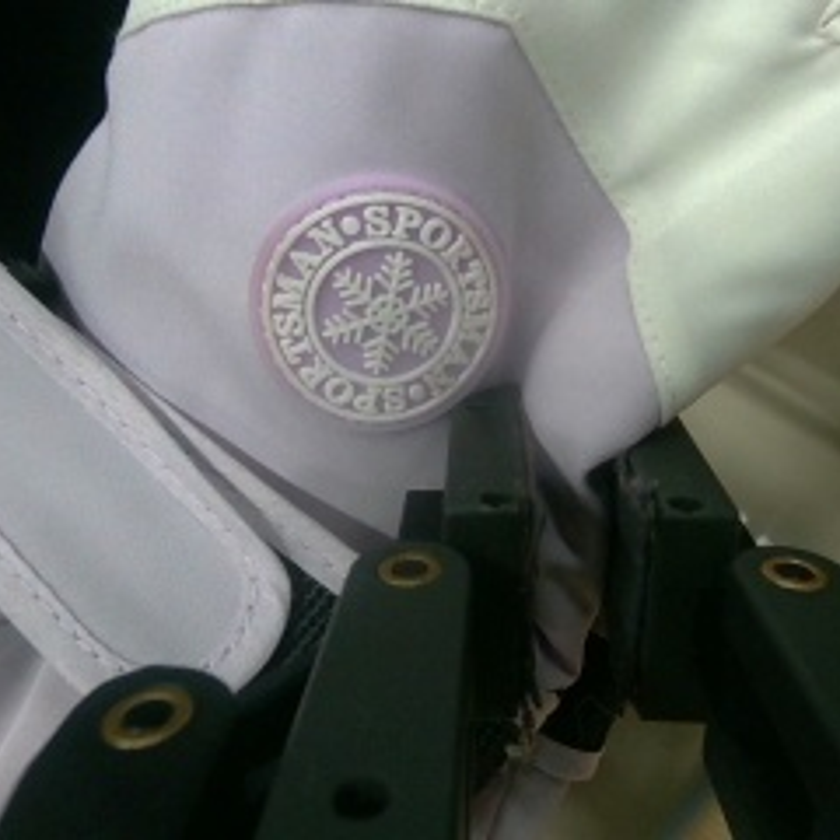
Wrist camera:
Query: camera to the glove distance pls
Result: 85 mm
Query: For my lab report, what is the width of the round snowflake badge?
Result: 28 mm
